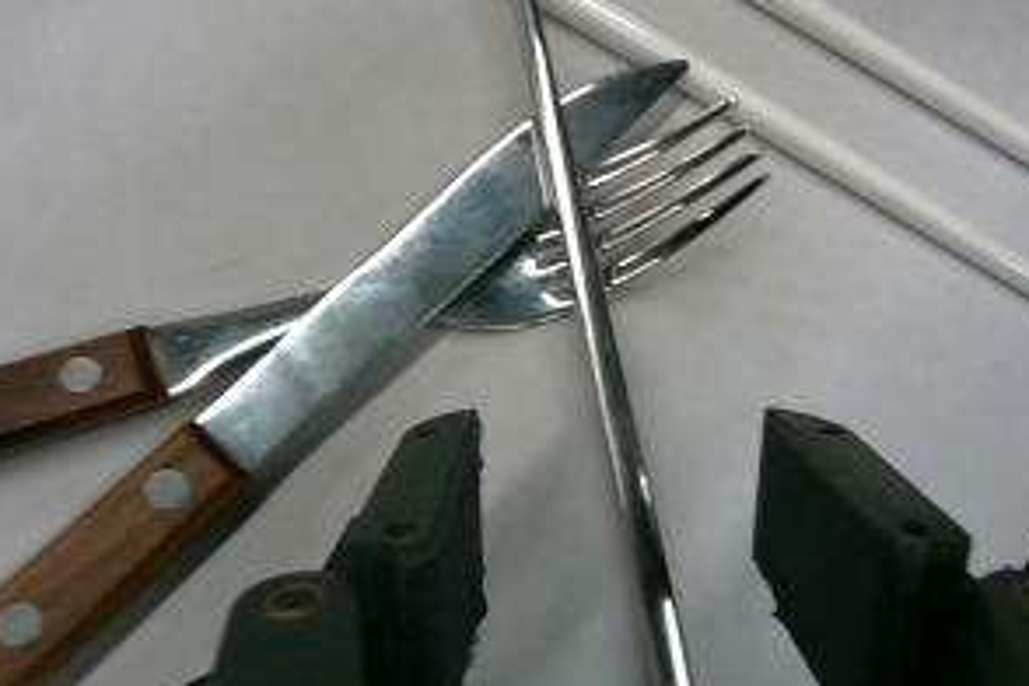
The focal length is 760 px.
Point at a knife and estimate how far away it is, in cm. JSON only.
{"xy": [22, 645], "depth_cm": 11.0}
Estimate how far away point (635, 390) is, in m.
0.136
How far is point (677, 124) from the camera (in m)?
0.148
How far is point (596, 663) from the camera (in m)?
0.126
